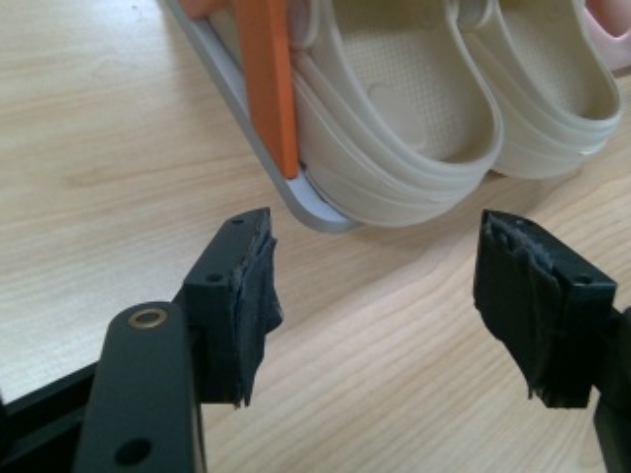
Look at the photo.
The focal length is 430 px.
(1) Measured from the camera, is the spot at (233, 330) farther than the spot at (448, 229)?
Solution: No
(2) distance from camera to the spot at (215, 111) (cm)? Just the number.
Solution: 22.7
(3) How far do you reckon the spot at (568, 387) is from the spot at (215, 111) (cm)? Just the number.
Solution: 20.4
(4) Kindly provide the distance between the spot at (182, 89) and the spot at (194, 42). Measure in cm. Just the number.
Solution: 3.2
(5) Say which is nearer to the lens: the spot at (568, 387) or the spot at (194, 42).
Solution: spot at (568, 387)
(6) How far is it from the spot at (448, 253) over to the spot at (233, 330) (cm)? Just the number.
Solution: 18.1
